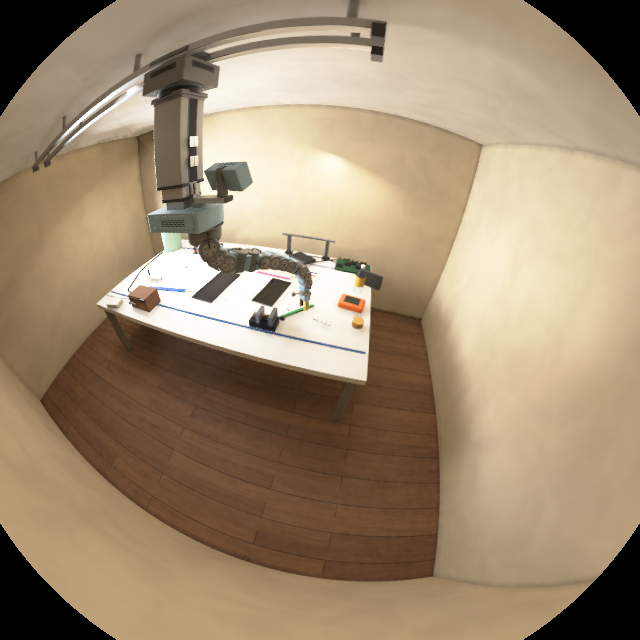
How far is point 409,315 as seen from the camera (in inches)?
120.62

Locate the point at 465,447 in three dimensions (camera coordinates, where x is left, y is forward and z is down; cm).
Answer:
(-111.2, 130.8, 97.5)

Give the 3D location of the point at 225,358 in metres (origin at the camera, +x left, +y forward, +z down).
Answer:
(0.999, 2.253, 0.407)

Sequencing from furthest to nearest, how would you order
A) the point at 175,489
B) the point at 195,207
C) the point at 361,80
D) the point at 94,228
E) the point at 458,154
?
the point at 94,228, the point at 458,154, the point at 175,489, the point at 361,80, the point at 195,207

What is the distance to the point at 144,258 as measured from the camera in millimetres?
3004

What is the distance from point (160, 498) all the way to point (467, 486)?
231.0cm

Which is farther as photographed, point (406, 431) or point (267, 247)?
point (267, 247)

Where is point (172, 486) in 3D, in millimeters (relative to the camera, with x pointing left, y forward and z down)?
(1163, 1194, 1313)

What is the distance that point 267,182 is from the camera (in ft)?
7.425

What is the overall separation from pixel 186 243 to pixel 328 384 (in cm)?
260.7

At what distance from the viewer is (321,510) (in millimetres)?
1273

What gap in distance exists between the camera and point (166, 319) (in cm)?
155.7

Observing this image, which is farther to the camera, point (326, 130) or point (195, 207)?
point (326, 130)

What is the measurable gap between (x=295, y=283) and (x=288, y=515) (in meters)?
1.962

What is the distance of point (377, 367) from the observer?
2.382m

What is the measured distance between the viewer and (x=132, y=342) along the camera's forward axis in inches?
86.04

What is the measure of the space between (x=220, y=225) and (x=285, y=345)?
0.904 metres

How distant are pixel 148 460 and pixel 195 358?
47.08 inches

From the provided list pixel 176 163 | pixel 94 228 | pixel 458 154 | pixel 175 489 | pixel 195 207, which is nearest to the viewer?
pixel 176 163

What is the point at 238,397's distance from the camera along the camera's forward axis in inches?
76.31

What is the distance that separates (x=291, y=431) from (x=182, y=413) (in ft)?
3.346

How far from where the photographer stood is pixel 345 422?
1.873m

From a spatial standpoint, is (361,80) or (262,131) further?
(262,131)
